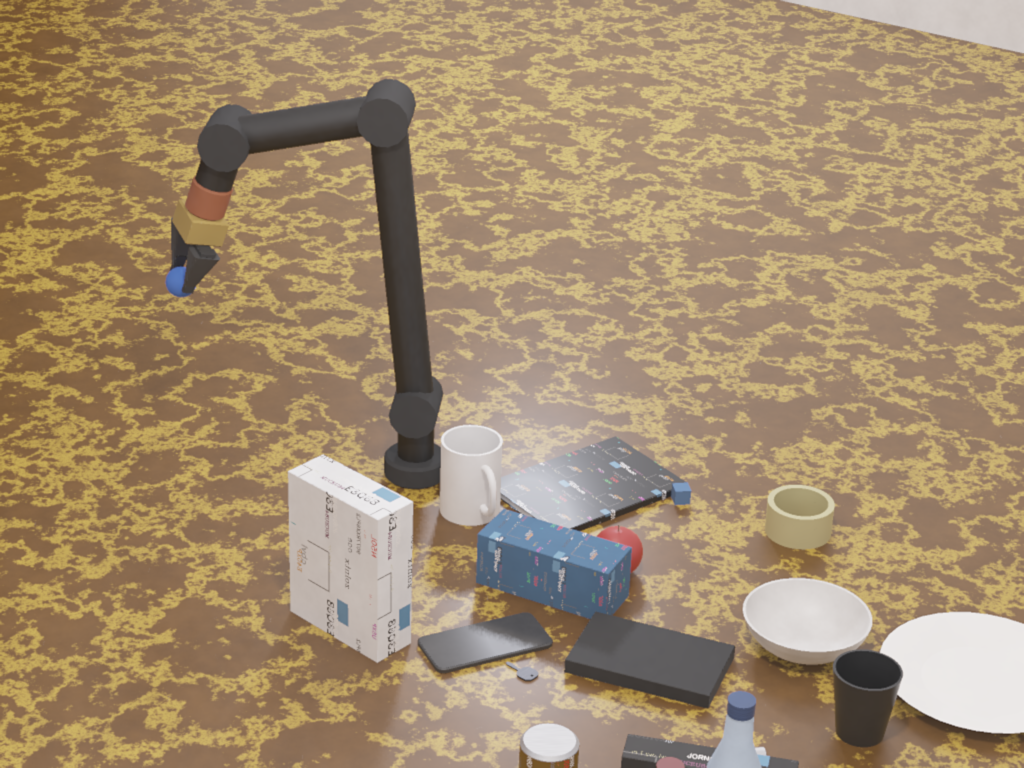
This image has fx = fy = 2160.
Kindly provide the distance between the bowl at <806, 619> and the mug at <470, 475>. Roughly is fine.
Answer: Straight-line distance, the bowl at <806, 619> to the mug at <470, 475>: 0.5 m.
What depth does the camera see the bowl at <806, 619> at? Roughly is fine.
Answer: As far as I can tell, the bowl at <806, 619> is 2.8 m from the camera.
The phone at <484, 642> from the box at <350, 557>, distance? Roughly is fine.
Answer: From the phone at <484, 642> to the box at <350, 557> it is 0.2 m.
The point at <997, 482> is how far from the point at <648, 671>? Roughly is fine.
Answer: A string stretched from the point at <648, 671> to the point at <997, 482> would measure 0.7 m.
